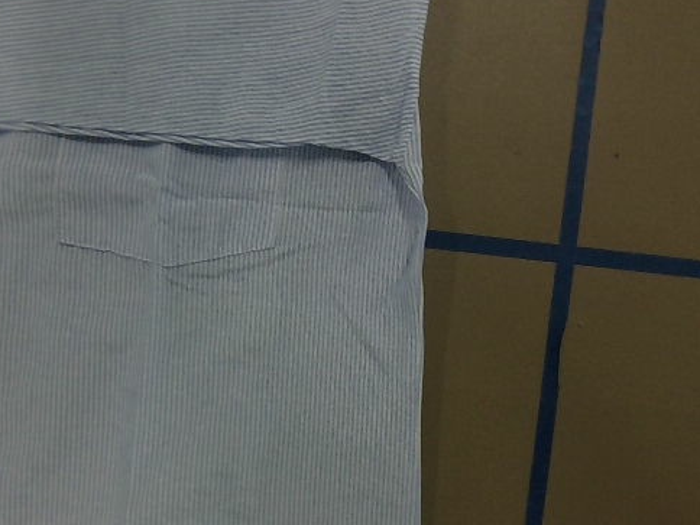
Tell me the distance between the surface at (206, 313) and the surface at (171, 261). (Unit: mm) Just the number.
32
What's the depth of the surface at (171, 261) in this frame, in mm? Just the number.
344
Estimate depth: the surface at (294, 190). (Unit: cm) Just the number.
35.0
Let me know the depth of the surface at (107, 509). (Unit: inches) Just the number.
13.4
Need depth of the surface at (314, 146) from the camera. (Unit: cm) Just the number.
35.0
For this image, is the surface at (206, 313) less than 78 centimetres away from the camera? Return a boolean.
True
